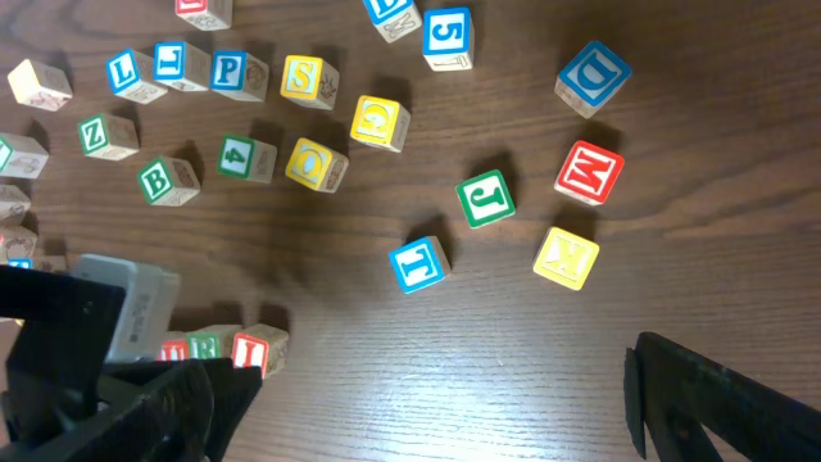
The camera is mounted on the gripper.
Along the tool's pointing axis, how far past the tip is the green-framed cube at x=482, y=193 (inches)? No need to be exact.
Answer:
about 7 in
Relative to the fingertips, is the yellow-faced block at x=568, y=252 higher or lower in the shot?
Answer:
higher
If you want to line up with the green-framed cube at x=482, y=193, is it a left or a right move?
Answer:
right
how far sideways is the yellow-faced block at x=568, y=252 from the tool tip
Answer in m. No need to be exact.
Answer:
right: 0.10 m
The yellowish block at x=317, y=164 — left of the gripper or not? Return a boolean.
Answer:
true
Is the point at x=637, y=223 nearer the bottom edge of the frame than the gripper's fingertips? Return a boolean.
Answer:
false
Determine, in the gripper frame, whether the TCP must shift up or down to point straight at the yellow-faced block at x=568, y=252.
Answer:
down
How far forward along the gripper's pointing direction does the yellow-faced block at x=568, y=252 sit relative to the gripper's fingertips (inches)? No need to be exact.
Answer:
about 6 in
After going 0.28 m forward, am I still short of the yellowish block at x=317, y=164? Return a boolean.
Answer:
false
